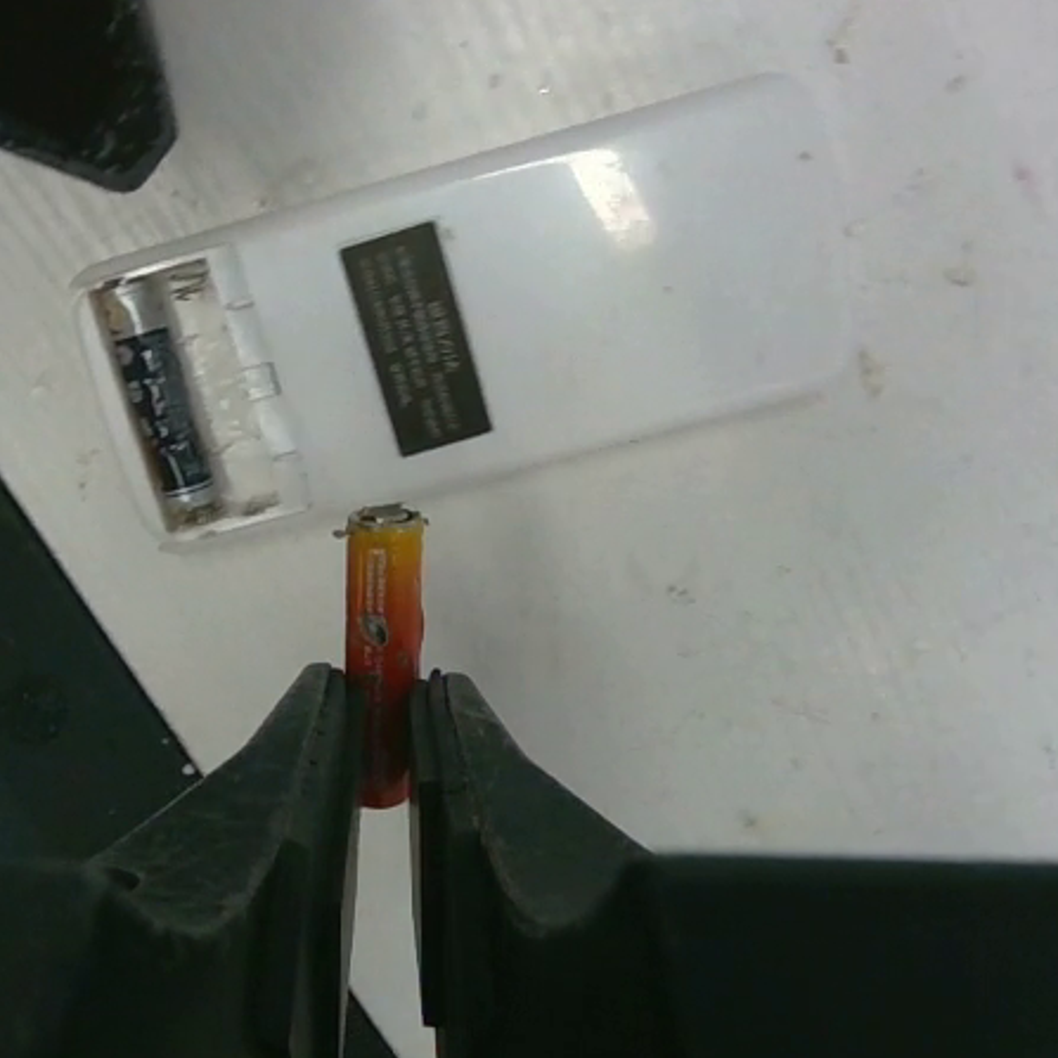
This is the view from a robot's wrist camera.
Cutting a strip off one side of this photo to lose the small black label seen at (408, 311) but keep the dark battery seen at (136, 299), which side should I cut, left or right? Right
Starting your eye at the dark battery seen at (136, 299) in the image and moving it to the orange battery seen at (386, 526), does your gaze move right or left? Right
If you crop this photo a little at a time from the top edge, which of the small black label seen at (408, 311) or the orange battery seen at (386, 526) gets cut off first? The small black label
